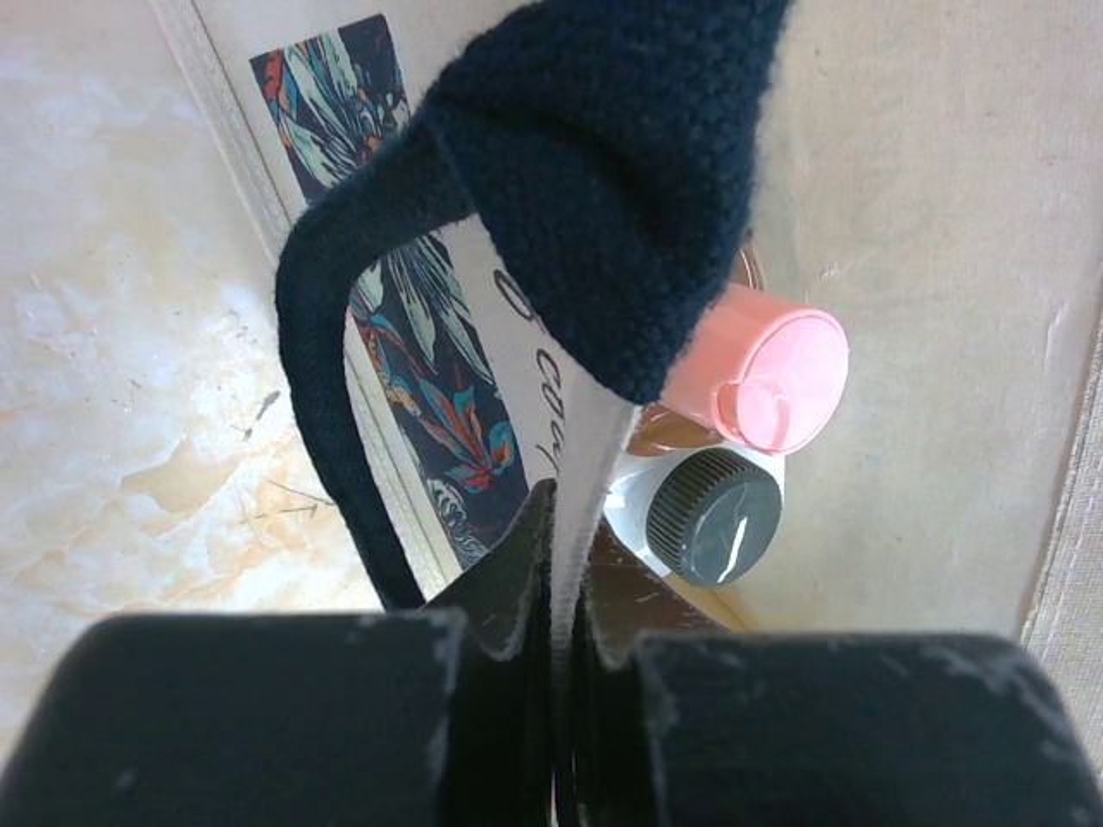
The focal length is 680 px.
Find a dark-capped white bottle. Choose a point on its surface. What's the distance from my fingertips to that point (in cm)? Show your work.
Where the fingertips would meet: at (564, 501), depth ≈ 14.9 cm
Dark-capped white bottle: at (714, 514), depth ≈ 16.0 cm
Ahead = object depth - fingertip depth = 16.0 - 14.9 = 1.1 cm
Right of the fingertips ≈ 3.6 cm
Down from the fingertips ≈ 0.5 cm
Straight-line distance = √(ahead² + right² + down²) = √(1.1² + 3.6² + 0.5²) = 3.8 cm
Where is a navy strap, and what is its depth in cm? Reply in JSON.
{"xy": [621, 173], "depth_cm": 5.7}
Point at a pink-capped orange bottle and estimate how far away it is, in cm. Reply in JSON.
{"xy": [759, 366], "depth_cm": 11.6}
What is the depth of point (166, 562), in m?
0.28
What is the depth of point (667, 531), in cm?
16.2
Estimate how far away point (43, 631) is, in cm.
27.1
